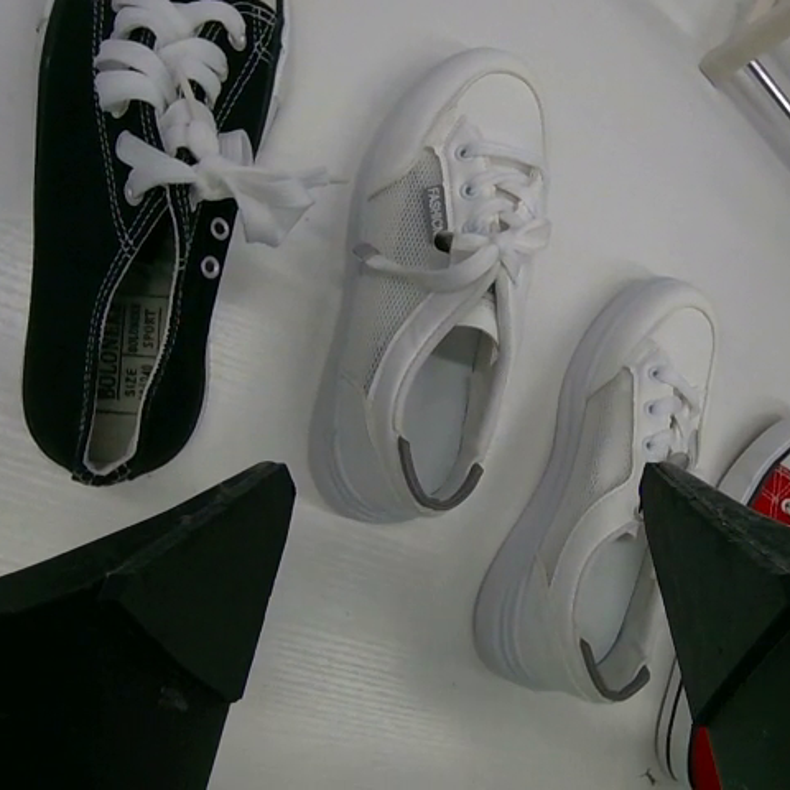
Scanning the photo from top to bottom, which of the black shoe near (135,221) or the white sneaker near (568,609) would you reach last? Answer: the white sneaker
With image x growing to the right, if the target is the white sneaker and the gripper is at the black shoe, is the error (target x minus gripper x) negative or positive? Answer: positive
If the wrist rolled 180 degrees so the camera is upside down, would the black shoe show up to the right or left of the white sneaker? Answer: right
